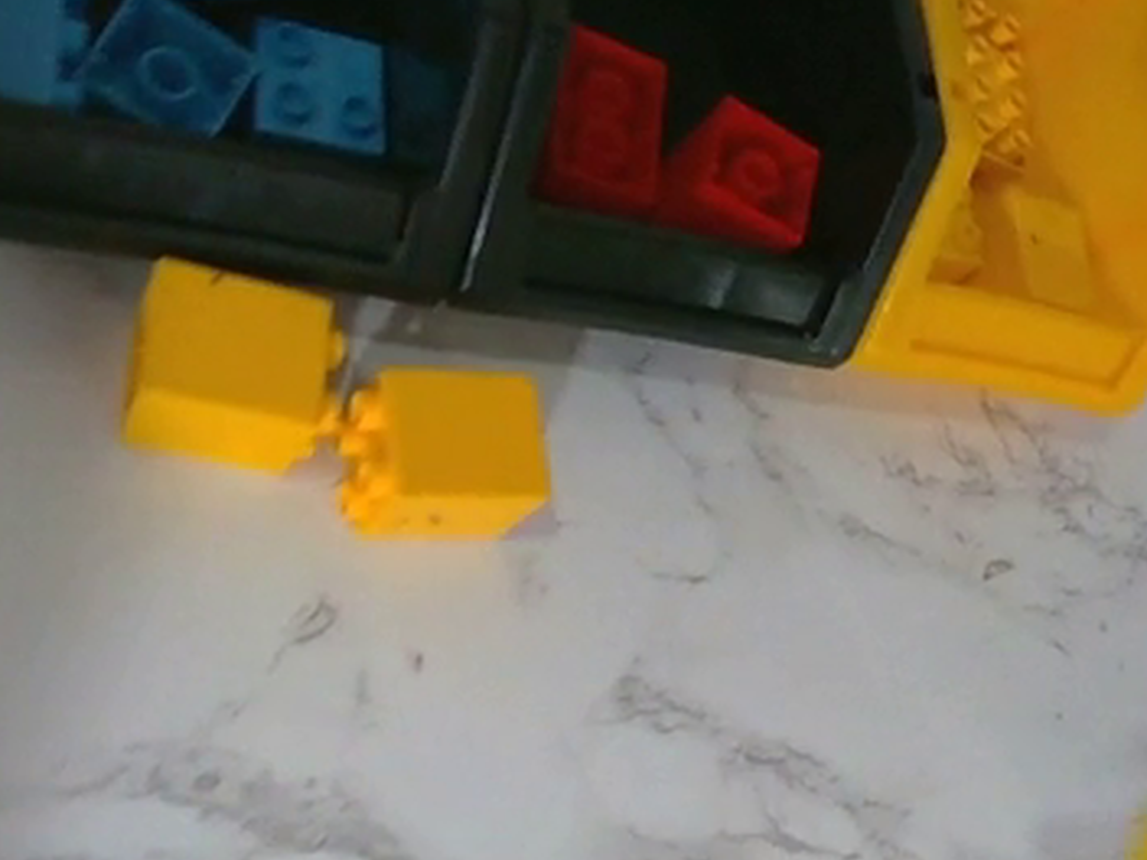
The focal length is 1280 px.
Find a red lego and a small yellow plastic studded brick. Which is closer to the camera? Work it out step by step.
Red lego: pixel (741, 177), depth ~ 34.0 cm
Small yellow plastic studded brick: pixel (441, 451), depth ~ 29.1 cm
Compare the depths: 29.1 < 34.0
Closer to the camera: small yellow plastic studded brick
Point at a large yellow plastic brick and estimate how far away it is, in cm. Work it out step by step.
Location: (239, 353)
Edge pixels: (136, 349), (331, 388)
Apparent span = sqrt((331 - 136)**2 + (388 - 349)**2) = 199 px
True span ~ 4.1 cm
Distance from the camera = focal length * true span / apparent span = 1280 * 4.1 / 199 = 26.4 cm
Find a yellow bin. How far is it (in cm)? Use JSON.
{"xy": [1080, 226], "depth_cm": 41.9}
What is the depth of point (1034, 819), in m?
0.389
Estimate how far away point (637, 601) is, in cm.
34.3
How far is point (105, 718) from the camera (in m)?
0.273
